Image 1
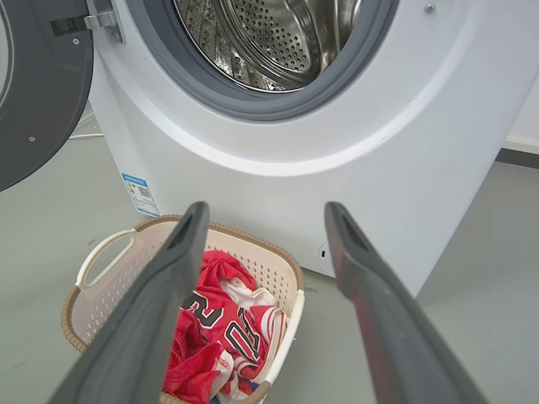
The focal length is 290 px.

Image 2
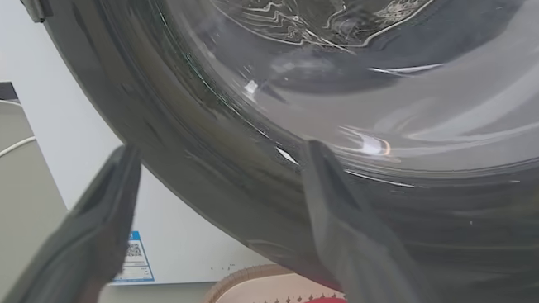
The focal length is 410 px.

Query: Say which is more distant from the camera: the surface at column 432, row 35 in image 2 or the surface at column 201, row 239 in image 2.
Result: the surface at column 201, row 239 in image 2
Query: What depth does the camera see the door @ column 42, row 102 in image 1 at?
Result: 38.3 cm
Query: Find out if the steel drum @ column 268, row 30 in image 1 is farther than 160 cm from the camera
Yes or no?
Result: no
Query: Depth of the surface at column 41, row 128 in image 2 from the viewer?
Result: 37.9 cm
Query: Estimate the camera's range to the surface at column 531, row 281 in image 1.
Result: 56.7 cm
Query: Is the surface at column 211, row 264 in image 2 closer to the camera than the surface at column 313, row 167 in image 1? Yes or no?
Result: no
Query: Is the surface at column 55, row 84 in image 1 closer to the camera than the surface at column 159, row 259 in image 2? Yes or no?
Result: yes
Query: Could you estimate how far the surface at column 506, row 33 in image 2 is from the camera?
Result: 36.7 cm
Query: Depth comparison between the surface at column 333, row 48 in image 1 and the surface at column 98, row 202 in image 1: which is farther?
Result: the surface at column 98, row 202 in image 1
